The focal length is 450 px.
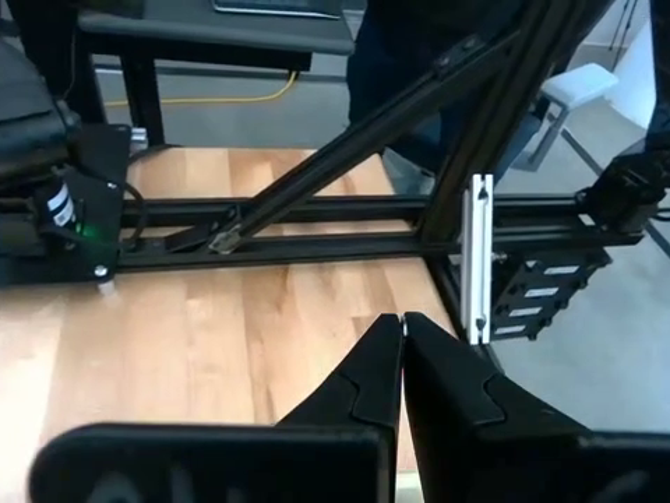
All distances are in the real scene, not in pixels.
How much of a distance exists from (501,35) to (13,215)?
37.0 cm

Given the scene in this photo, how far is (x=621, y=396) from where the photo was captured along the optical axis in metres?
1.351

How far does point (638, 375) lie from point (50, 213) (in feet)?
5.424

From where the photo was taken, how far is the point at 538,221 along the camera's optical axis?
0.544m

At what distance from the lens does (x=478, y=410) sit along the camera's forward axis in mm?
62

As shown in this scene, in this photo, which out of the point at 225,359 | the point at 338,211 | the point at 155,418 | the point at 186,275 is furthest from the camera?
the point at 338,211

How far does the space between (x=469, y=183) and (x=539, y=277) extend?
0.197 meters

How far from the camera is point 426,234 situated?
0.459m

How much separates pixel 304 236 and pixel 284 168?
5.12 inches

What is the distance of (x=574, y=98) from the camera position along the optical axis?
108.1cm

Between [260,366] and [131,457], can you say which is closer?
[131,457]

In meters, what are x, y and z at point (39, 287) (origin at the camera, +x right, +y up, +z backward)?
(-0.231, -0.028, -0.354)

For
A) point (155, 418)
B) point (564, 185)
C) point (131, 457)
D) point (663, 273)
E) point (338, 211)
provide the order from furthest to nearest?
point (564, 185) > point (663, 273) > point (338, 211) > point (155, 418) > point (131, 457)

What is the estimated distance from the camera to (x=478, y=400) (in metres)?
0.064

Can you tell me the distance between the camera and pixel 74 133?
0.311 m

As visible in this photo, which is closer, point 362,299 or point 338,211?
point 362,299

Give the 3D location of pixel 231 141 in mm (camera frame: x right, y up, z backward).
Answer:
(-427, 450, -1863)

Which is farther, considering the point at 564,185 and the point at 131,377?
the point at 564,185

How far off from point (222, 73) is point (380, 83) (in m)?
1.451

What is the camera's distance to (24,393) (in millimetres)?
320

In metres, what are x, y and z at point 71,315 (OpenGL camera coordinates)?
(-0.213, -0.051, -0.366)

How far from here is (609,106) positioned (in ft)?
8.640

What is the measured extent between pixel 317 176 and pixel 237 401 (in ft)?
0.609
